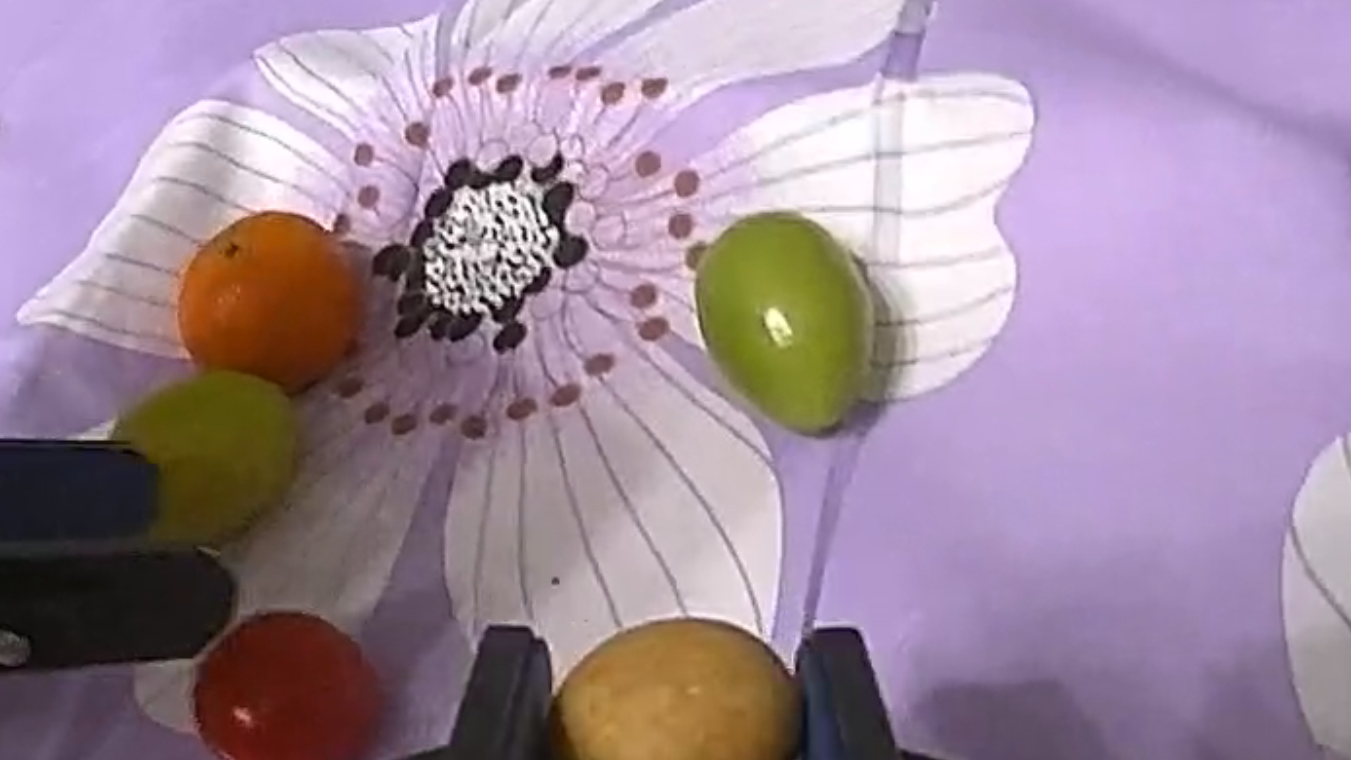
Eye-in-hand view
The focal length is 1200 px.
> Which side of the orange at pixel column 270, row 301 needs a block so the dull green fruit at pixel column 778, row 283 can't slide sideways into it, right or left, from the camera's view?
right
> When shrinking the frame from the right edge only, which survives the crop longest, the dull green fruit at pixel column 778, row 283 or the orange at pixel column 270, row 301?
the orange
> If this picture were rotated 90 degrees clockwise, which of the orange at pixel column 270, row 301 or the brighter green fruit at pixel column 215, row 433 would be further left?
the brighter green fruit
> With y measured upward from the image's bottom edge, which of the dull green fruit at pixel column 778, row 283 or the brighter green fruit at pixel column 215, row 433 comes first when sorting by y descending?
the dull green fruit
